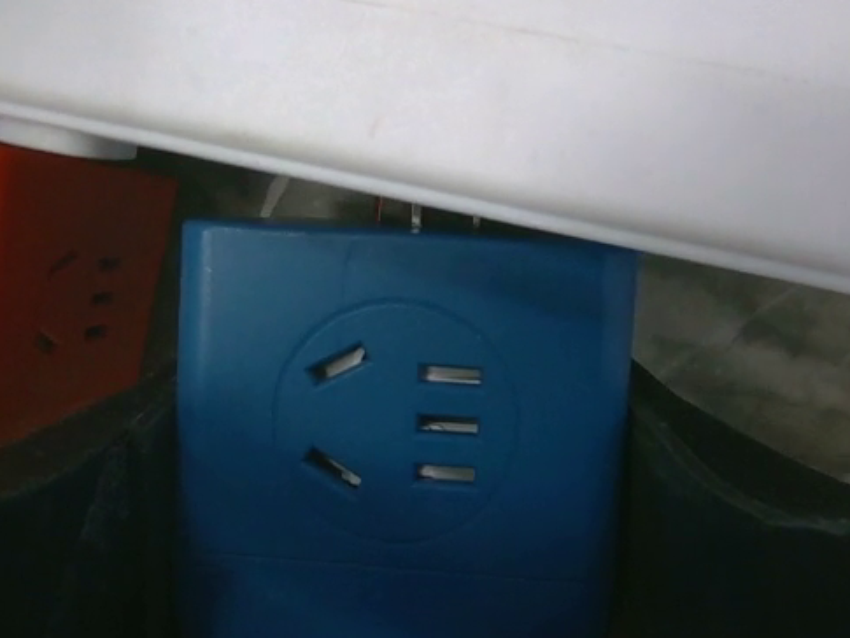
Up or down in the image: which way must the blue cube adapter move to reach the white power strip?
Up.

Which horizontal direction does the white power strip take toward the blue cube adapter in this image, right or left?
Left.

